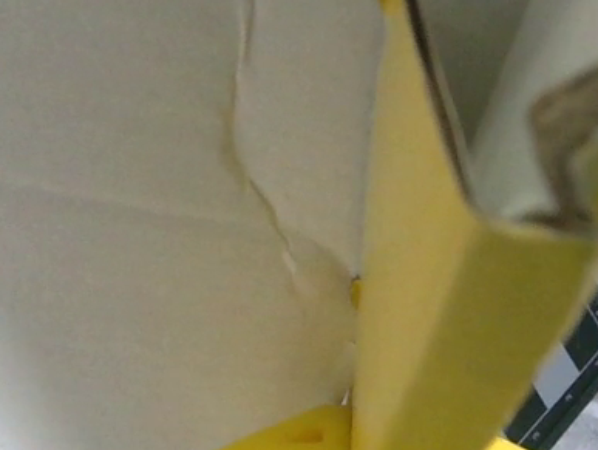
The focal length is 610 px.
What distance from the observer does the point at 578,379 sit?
0.408 m

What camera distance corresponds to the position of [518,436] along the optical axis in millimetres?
381

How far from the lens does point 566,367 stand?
0.408 meters

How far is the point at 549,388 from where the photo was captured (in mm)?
399

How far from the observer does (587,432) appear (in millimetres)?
453

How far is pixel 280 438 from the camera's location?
0.081 m
